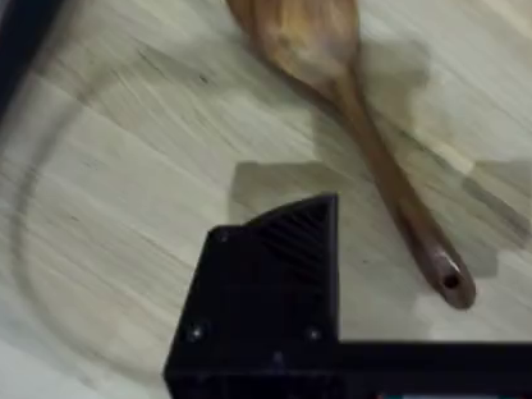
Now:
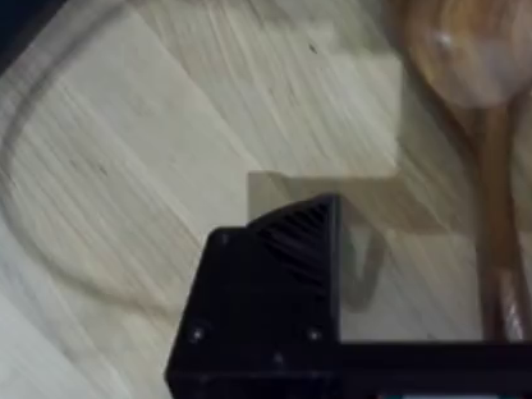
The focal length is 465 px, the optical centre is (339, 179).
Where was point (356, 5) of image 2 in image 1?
[224, 40]
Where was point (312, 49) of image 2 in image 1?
[203, 79]
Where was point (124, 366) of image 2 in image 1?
[137, 374]
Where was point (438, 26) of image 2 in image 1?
[281, 34]
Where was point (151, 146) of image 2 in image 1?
[106, 188]
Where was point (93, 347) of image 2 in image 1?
[107, 366]
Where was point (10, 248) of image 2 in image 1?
[16, 308]
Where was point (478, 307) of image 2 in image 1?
[392, 226]
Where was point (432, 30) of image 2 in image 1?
[279, 37]
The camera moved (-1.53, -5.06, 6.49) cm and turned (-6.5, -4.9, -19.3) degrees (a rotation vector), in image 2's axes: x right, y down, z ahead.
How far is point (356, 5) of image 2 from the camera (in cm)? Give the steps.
In image 1: (224, 40)
Lens distortion: small
Corrected for the turn = (224, 40) rotated by (6.5, 4.9, 19.3) degrees = (323, -42)
Parallax in y = -42 - 5 = -47 px
Pixels from centre = -42 - 179 = -221 px
Depth = (focal length * move down - pixels from centre * move ahead) / parallax = (465 * (-5.06) - (-221) * 6.49) / (-47) = (-2352.9 - (-1434.29)) / (-47) = -918.61 / (-47) = 19.5 cm
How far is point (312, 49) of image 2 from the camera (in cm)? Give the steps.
In image 1: (203, 79)
Lens distortion: small
Corrected for the turn = (203, 79) rotated by (6.5, 4.9, 19.3) degrees = (290, -9)
Parallax in y = -9 - 49 = -58 px
Pixels from centre = -9 - 179 = -188 px
Depth = (focal length * move down - pixels from centre * move ahead) / parallax = (465 * (-5.06) - (-188) * 6.49) / (-58) = (-2352.9 - (-1220.12)) / (-58) = -1132.78 / (-58) = 19.5 cm
